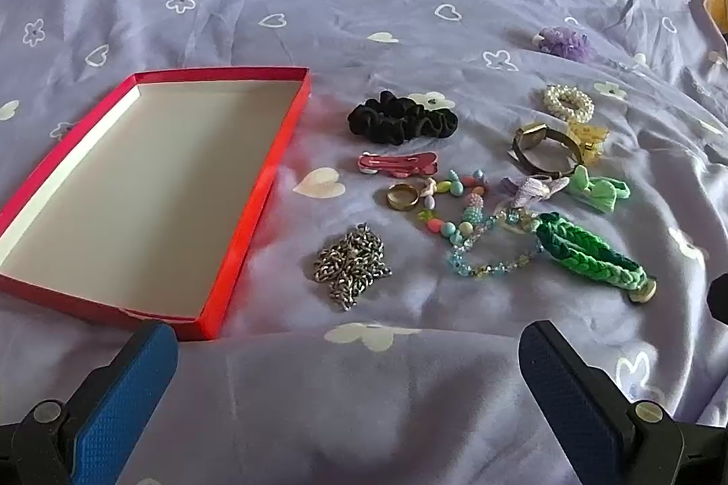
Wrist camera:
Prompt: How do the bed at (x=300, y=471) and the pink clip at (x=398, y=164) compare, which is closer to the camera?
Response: The bed sits closer.

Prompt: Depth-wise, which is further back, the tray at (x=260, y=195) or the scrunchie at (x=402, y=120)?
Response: The farther one is the scrunchie.

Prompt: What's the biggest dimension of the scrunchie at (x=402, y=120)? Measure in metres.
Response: Estimated 0.083 m.

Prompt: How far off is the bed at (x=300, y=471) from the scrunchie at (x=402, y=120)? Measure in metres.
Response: Straight line: 0.260 m.

